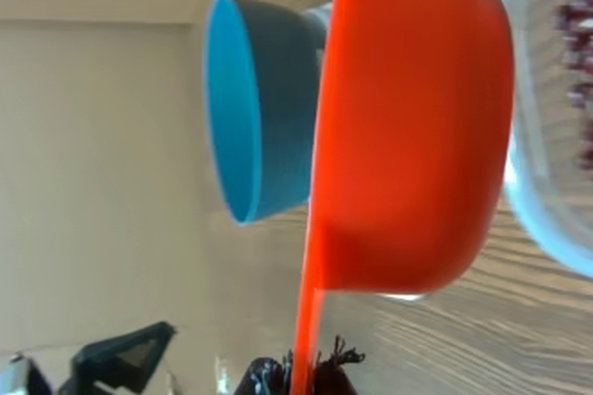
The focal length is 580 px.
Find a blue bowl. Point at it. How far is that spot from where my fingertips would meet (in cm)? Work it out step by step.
Where the fingertips would meet: pixel (310, 390), depth ~ 9.5 cm
Blue bowl: pixel (263, 61), depth ~ 35.3 cm
Forward = object depth - fingertip depth = 35.3 - 9.5 = 25.8 cm
Right of the fingertips ~ -2.9 cm
Down from the fingertips ~ -10.5 cm
Straight-line distance = sqrt(forward**2 + right**2 + down**2) = sqrt(25.8**2 + (-2.9)**2 + (-10.5)**2) = 28.0 cm
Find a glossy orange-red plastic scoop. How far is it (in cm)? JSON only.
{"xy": [417, 81], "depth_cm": 8.8}
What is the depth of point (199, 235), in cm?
119.1
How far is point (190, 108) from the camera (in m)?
1.190
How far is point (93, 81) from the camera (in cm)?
111.8
